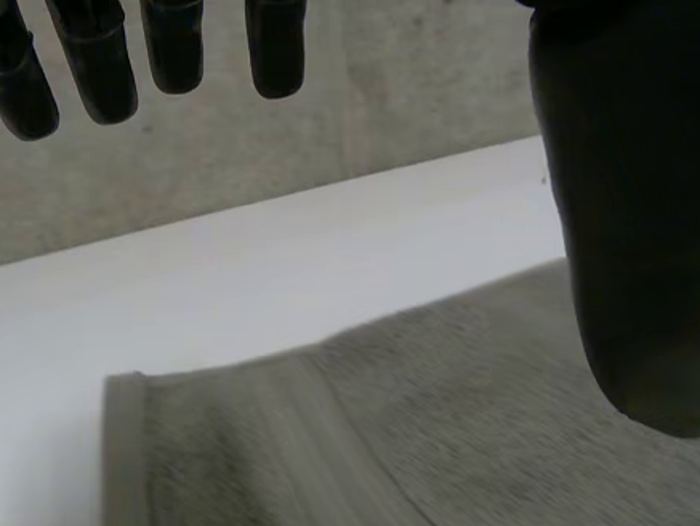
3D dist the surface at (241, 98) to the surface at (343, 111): 114 millimeters.
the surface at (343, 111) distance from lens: 691 millimeters.
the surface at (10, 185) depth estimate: 581 millimeters.
